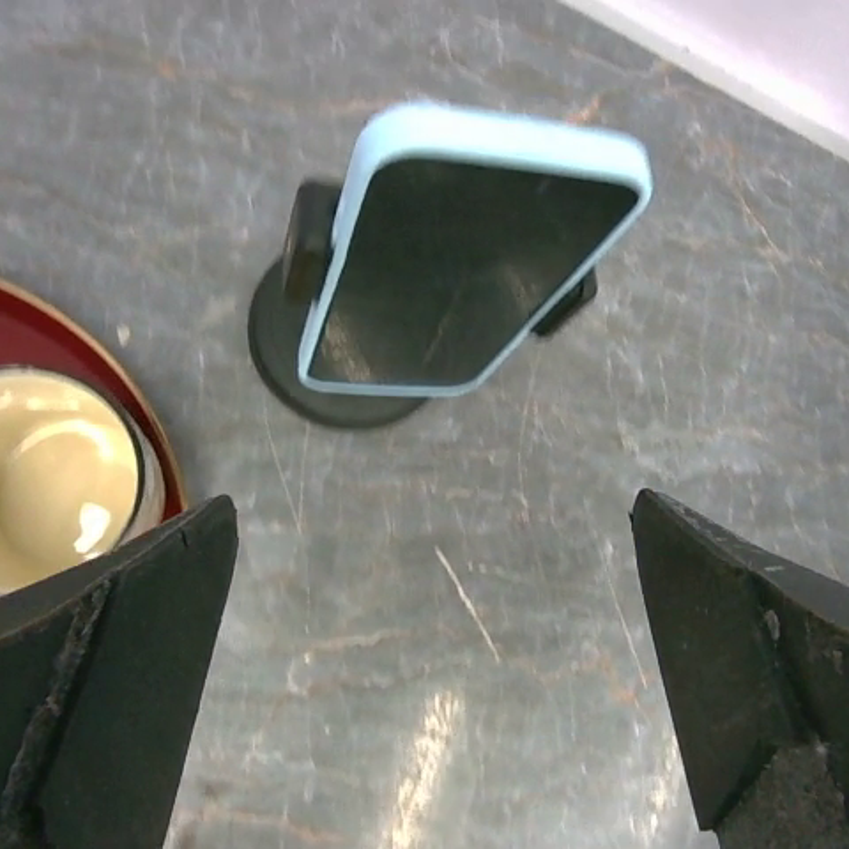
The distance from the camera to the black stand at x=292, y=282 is 20.2 cm.
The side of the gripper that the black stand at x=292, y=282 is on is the left.
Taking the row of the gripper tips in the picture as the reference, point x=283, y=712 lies below it.
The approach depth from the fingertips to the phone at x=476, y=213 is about 7.0 cm.
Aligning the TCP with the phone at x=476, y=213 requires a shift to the right.
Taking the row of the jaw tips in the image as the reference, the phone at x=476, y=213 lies above it.
